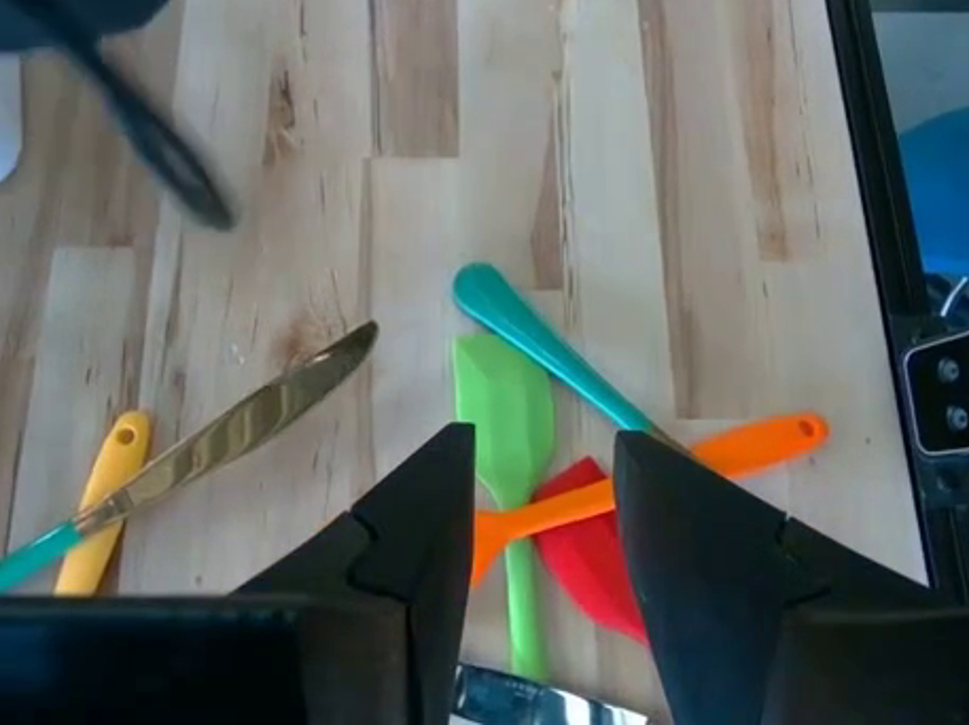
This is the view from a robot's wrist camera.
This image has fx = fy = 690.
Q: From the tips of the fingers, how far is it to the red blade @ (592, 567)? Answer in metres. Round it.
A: Approx. 0.17 m
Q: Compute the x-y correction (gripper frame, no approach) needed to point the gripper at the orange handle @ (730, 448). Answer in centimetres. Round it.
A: 9 cm right, 8 cm down
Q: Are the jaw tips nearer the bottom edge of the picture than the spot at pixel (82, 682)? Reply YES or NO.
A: NO
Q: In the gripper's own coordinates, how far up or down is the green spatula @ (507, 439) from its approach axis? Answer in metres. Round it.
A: 0.07 m down
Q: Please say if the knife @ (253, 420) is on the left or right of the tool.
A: Left
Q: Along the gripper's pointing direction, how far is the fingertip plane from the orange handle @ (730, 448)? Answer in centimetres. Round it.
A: Approx. 15 cm
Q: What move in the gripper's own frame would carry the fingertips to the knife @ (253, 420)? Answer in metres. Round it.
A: 0.10 m left, 0.06 m down, 0.14 m forward
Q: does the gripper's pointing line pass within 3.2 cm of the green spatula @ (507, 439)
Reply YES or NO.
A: NO
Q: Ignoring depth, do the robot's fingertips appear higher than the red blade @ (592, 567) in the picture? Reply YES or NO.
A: YES
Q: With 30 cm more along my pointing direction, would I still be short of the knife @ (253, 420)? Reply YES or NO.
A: NO
